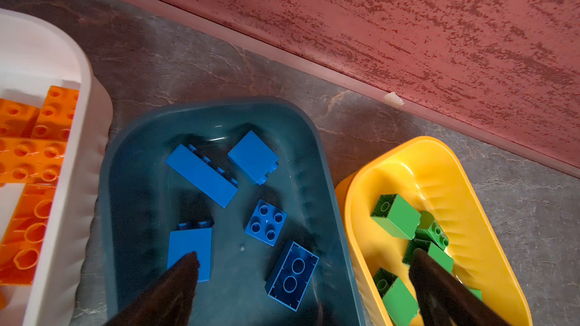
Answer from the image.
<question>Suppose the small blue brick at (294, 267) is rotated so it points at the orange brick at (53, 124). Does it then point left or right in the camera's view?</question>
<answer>left</answer>
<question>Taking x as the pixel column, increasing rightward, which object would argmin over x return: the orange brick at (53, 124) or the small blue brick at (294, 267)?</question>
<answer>the orange brick</answer>
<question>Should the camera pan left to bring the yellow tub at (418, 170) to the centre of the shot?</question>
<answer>no</answer>
